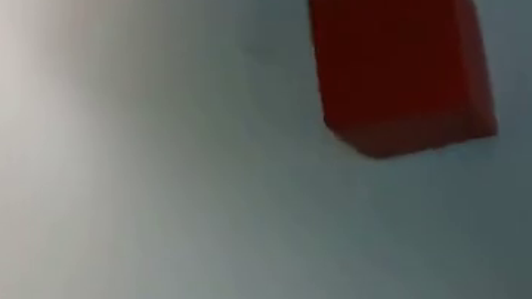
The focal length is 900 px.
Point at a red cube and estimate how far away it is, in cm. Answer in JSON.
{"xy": [401, 56], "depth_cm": 29.2}
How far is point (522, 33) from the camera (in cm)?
32.9
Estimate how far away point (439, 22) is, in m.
0.29
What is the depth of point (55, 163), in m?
0.41
